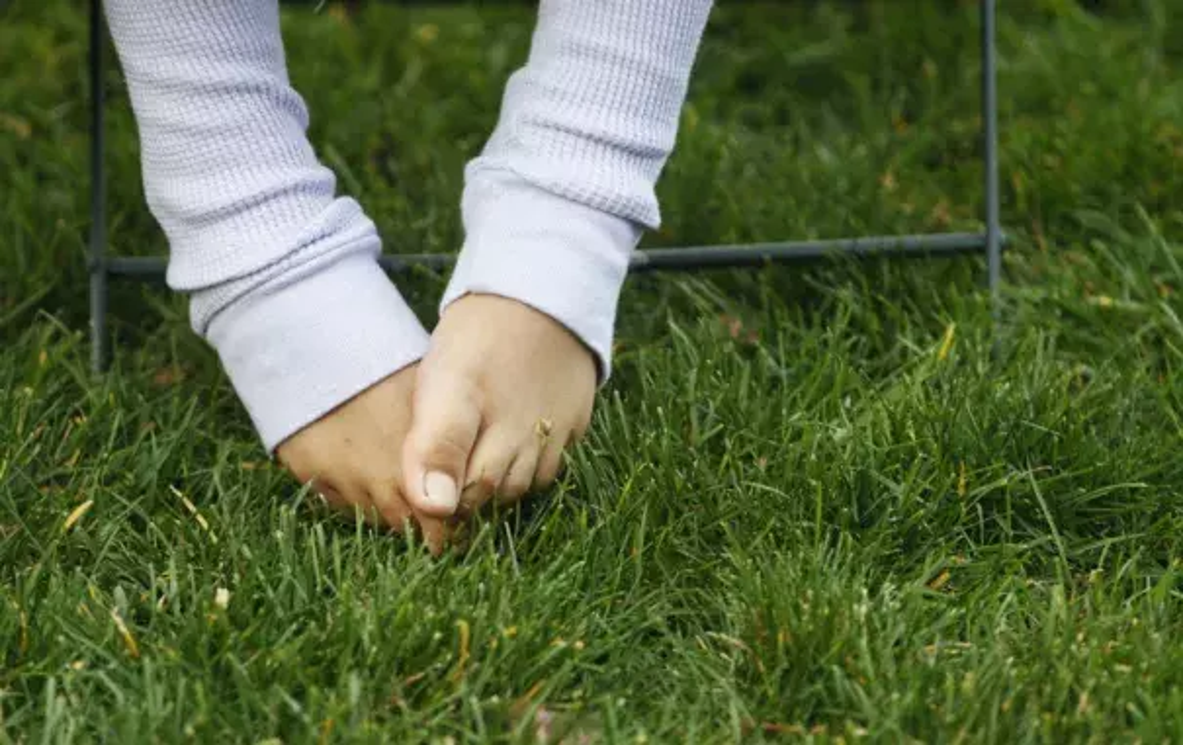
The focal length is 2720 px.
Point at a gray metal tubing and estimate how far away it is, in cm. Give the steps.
Position in the image: (669, 257)
Edges: (114, 272), (982, 241)
Size in pixels = √((982 - 114)² + (272 - 241)²) = 869 px
Actual size ≈ 46.7 cm
Depth = focal length × actual size / size in pixels = 2720 × 46.7 / 869 = 146.2 cm
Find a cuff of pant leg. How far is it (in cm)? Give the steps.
Position in the image: (315, 345)
Edges: (233, 384), (405, 302)
Size in pixels = √((405 - 233)² + (384 - 302)²) = 191 px
Actual size ≈ 8.8 cm
Depth = focal length × actual size / size in pixels = 2720 × 8.8 / 191 = 125.3 cm
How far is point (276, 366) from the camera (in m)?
1.26
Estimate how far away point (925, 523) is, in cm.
124.6
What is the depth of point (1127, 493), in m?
1.27
